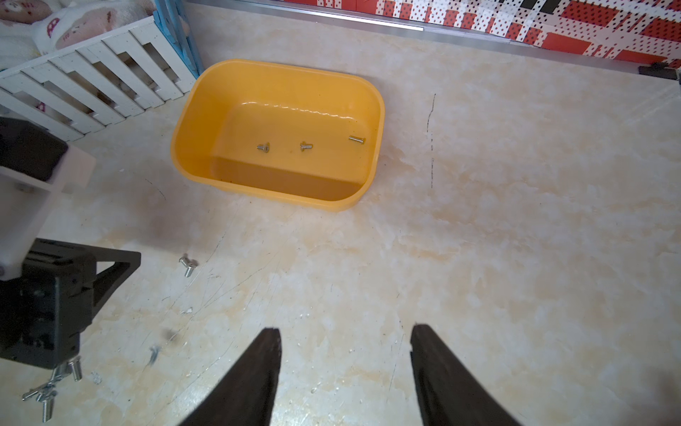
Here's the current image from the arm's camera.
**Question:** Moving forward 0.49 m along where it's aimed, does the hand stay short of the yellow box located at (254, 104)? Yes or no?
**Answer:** No

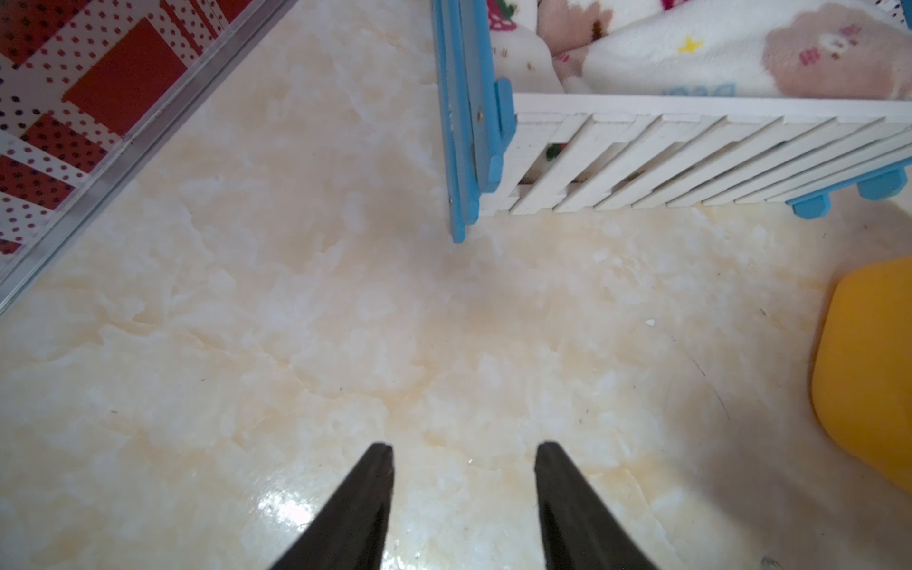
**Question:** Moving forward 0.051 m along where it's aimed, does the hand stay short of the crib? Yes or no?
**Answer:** Yes

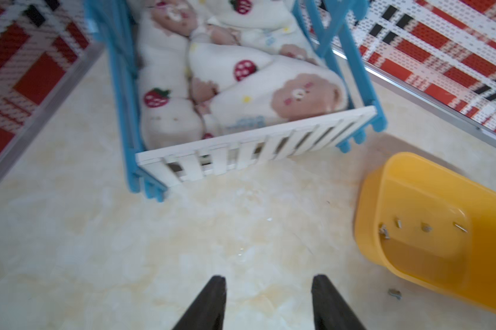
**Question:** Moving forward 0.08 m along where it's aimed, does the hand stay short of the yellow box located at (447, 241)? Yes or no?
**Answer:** Yes

